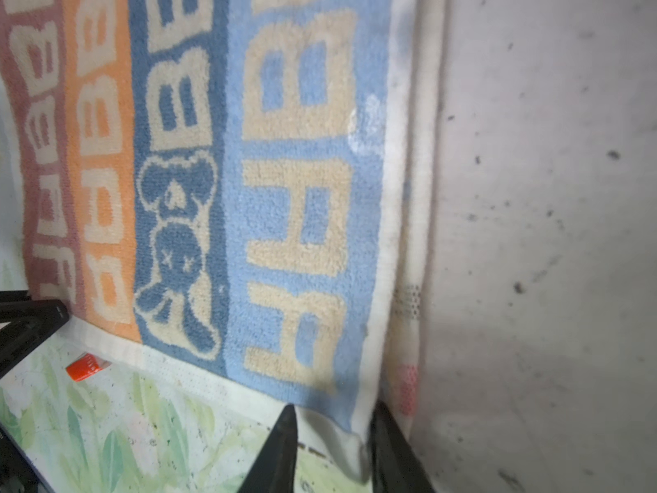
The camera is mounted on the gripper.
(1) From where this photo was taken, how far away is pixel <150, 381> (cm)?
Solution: Approximately 16.3cm
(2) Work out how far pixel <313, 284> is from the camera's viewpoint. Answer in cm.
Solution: Approximately 9.1cm
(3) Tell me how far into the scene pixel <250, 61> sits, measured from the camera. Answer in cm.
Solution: Approximately 9.3cm
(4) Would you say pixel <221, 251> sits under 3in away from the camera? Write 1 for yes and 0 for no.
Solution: 0
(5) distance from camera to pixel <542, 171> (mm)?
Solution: Approximately 69mm
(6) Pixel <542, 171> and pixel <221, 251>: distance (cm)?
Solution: Approximately 10.5cm
